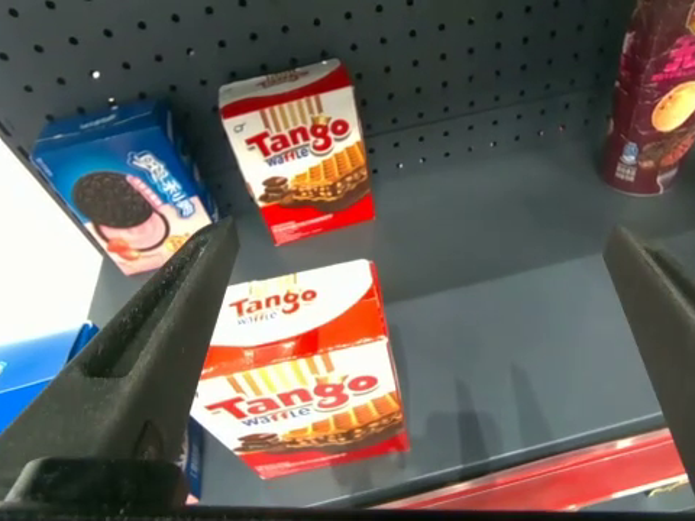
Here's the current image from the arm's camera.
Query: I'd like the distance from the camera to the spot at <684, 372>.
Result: Maybe 8.5 cm.
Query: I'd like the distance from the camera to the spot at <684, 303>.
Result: Maybe 8.7 cm.
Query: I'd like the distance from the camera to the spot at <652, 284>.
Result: Maybe 9.6 cm.
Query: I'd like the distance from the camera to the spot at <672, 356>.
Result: Maybe 8.9 cm.
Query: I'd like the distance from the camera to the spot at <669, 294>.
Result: Maybe 9.0 cm.
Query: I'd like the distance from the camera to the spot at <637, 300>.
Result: Maybe 10.4 cm.
